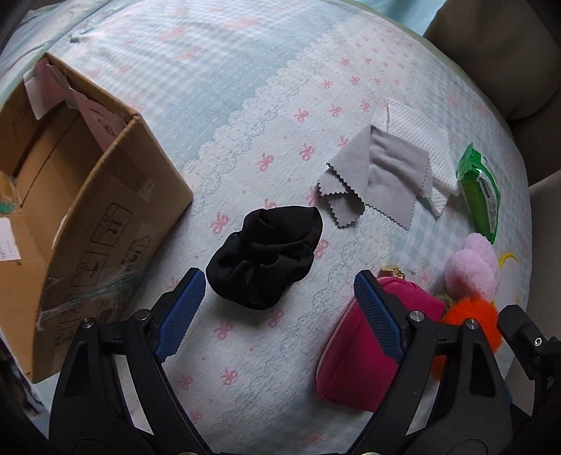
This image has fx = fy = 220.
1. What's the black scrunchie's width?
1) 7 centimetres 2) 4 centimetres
2
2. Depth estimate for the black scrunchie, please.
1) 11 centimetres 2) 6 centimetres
1
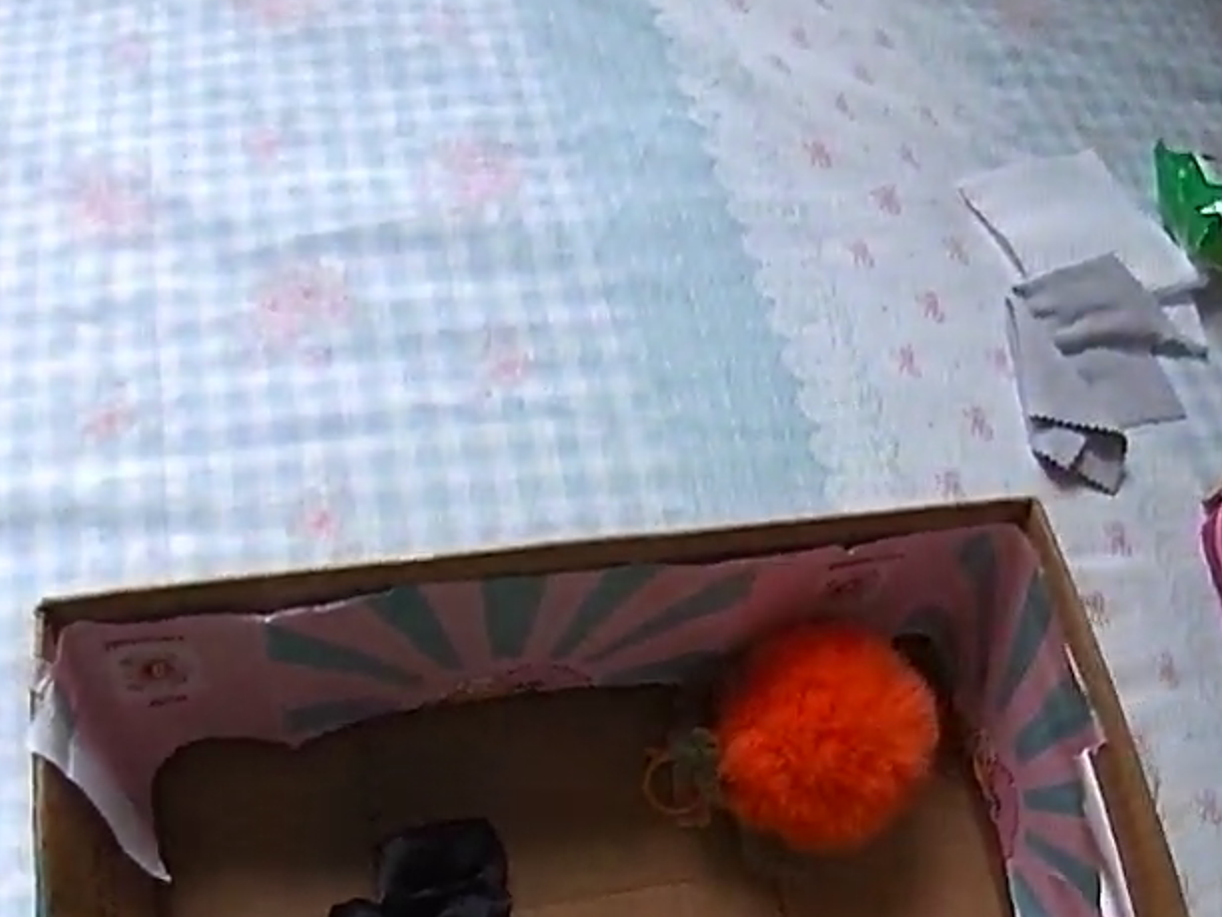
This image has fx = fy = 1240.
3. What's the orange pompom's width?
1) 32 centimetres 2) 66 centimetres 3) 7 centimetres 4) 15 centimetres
3
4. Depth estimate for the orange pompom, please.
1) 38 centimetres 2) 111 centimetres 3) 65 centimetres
1
